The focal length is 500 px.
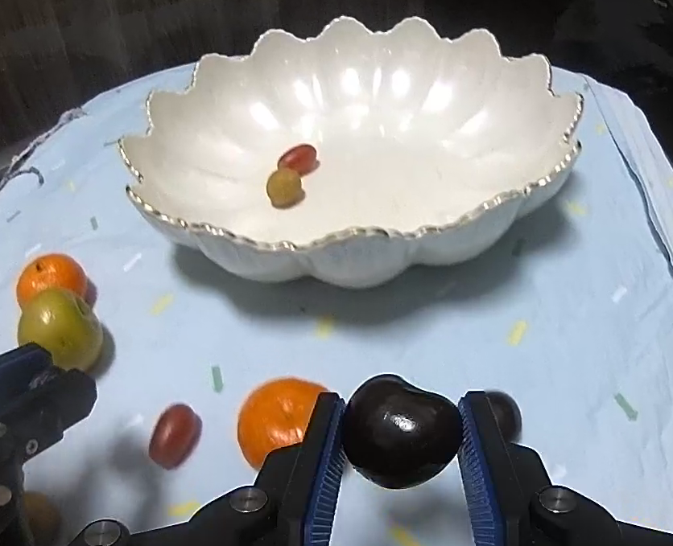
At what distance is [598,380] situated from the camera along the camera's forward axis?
20.4 centimetres

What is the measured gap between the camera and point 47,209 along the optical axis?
1.163 feet

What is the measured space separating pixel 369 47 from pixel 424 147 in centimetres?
11.3

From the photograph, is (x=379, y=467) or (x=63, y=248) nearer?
(x=379, y=467)

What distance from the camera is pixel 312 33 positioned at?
0.676 m

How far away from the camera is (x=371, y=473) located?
0.353 feet

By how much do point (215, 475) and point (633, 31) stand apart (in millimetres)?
516

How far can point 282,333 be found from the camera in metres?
0.251

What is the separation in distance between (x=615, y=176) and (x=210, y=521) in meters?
0.338

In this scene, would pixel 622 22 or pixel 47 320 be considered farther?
pixel 622 22

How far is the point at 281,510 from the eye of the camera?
0.076 m

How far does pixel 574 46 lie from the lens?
0.471 m

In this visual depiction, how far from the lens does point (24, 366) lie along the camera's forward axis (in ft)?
0.515

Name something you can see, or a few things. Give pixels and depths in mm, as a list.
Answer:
- larger dark plum [400,441]: 103 mm
- red grape [173,435]: 201 mm
- orange [278,420]: 180 mm

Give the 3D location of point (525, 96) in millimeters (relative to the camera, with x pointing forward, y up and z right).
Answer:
(308, 123, 127)

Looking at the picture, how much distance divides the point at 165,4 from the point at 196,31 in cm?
6.1

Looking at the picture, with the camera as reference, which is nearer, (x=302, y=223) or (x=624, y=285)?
(x=624, y=285)

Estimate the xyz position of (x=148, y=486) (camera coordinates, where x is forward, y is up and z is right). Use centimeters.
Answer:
(19.6, -9.4, -8.6)
